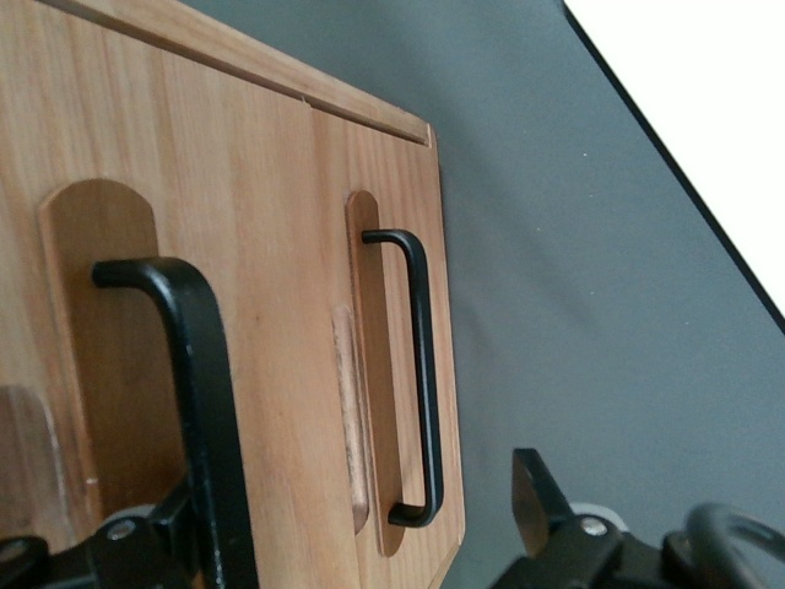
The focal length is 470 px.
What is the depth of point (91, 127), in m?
0.124
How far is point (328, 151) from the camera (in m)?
0.228
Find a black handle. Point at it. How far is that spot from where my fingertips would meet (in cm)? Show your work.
Where the fingertips would meet: pixel (368, 457), depth ≈ 15.5 cm
Black handle: pixel (178, 288), depth ≈ 11.2 cm
Ahead = object depth - fingertip depth = 11.2 - 15.5 = -4.3 cm
Right of the fingertips ≈ -4.2 cm
Down from the fingertips ≈ -5.5 cm
Distance = √(ahead² + right² + down²) = √((-4.3)² + (-4.2)² + (-5.5)²) = 8.1 cm
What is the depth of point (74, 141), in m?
0.120
